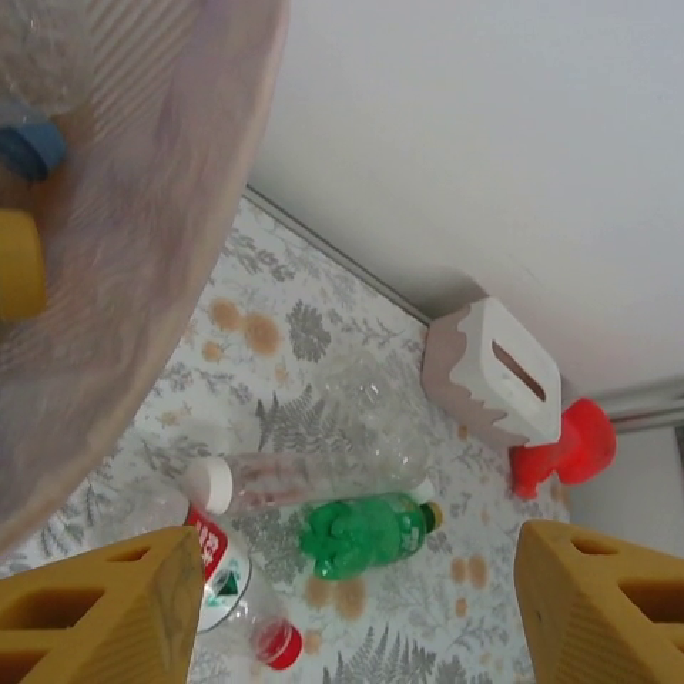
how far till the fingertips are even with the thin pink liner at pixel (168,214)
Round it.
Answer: 0.05 m.
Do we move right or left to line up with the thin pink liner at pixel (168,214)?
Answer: Left.
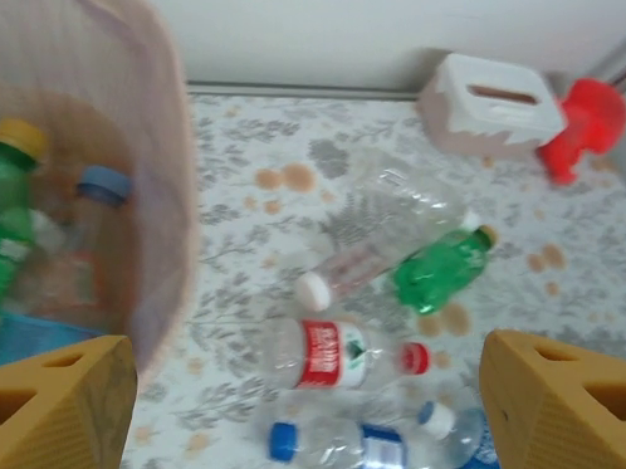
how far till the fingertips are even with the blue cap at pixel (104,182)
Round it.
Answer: 0.21 m.
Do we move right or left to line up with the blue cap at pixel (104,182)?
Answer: Left.
